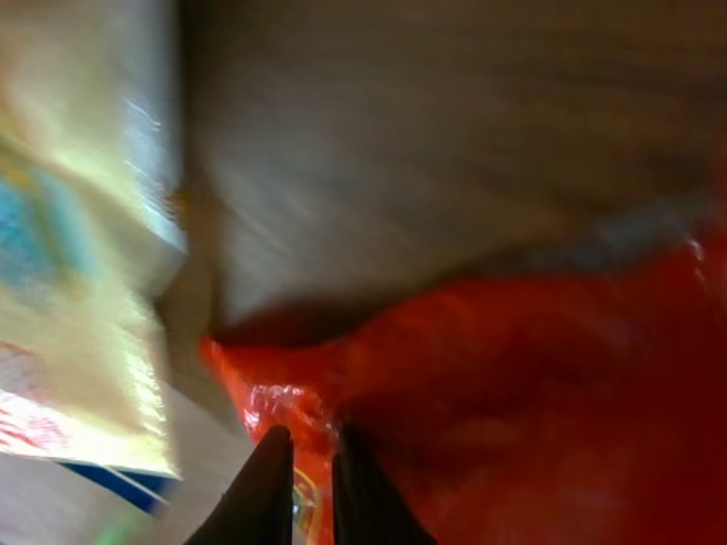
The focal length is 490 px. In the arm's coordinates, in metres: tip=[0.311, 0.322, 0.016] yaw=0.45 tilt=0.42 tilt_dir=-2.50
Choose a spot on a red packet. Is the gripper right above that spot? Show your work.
Red packet: pixel (544, 409)
Going straight down, the gripper lands at: (330, 416)
Gap right in the picture: about 0.038 m
Gap up in the picture: about 0.015 m
Picture right, in the arm's axes = (cos(yaw), sin(yaw)) = (cos(0.45), sin(0.45)) = (0.900, 0.435)
Picture up, in the arm's axes = (-sin(yaw), cos(yaw)) = (-0.435, 0.900)
Move = gap right * picture right + gap up * picture up = 0.038 * (0.900, 0.435) + 0.015 * (-0.435, 0.900) = (0.028, 0.030) m
Target = tip + move = (0.311, 0.322) + (0.028, 0.030) = (0.339, 0.352) m
Length of the move = sqrt(0.028^2 + 0.030^2) = 0.041 m
Lined up (within 0.02 m)? 0.041 >= 0.02, so no
